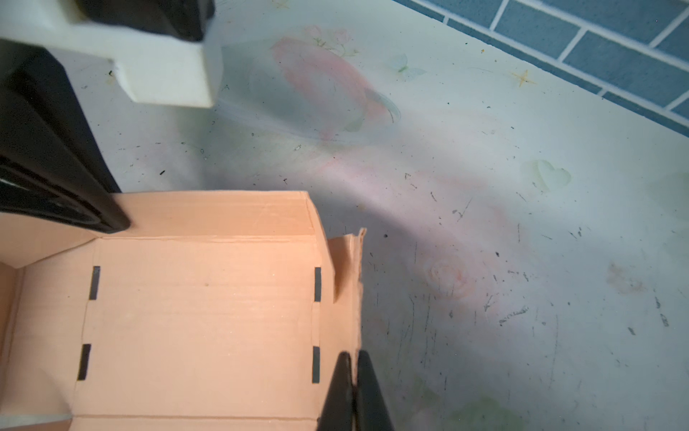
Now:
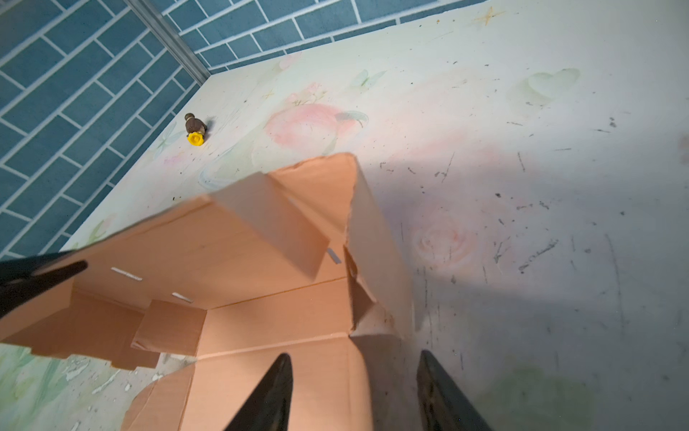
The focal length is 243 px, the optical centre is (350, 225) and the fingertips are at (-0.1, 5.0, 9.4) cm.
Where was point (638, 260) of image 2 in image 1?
[569, 340]
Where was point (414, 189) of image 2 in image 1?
[433, 216]
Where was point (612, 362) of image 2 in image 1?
[539, 405]
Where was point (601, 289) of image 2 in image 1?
[545, 353]
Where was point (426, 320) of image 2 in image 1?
[423, 342]
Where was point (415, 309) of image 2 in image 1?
[415, 329]
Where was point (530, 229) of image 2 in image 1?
[513, 292]
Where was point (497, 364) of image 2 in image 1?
[470, 391]
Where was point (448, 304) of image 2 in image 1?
[443, 333]
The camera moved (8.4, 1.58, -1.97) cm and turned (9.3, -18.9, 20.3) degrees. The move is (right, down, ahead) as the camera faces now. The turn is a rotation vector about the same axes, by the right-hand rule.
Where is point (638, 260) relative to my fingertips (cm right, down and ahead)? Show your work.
Same point in image 1: (569, 340)
Lens distortion: small
With the camera's turn undone = (569, 340) rotated by (-9.3, 18.9, -20.3) degrees = (896, 313)
Parallax in x = 896 - 638 = 258 px
Pixels from centre = 896 - 350 = 546 px
Depth = (focal length × move right - pixels from centre × move ahead) / parallax = (243 × 8.4 - 546 × (-1.97)) / 258 = (2041.2 - (-1075.62)) / 258 = 3116.82 / 258 = 12.1 cm
Right of the camera ≈ 14.4 cm
Down from the camera ≈ 1.6 cm
Offset = (right, down, depth) - fingertips = (14.4, 1.6, 12.1) - (-0.1, 5.0, 9.4) = (14.5, -3.4, 2.7) cm
Would the fingertips close on that exact spot? no
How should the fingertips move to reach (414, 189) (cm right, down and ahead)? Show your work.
Same point in image 1: (433, 216)
Lens distortion: small
With the camera's turn undone = (433, 216) rotated by (-9.3, 18.9, -20.3) degrees = (533, 207)
Parallax in x = 533 - 414 = 119 px
Pixels from centre = 533 - 350 = 183 px
Depth = (focal length × move right - pixels from centre × move ahead) / parallax = (243 × 8.4 - 183 × (-1.97)) / 119 = (2041.2 - (-360.51)) / 119 = 2401.71 / 119 = 20.2 cm
Right of the camera ≈ 5.3 cm
Down from the camera ≈ -2.8 cm
Offset = (right, down, depth) - fingertips = (5.3, -2.8, 20.2) - (-0.1, 5.0, 9.4) = (5.4, -7.8, 10.8) cm
Would the fingertips close on that exact spot? no
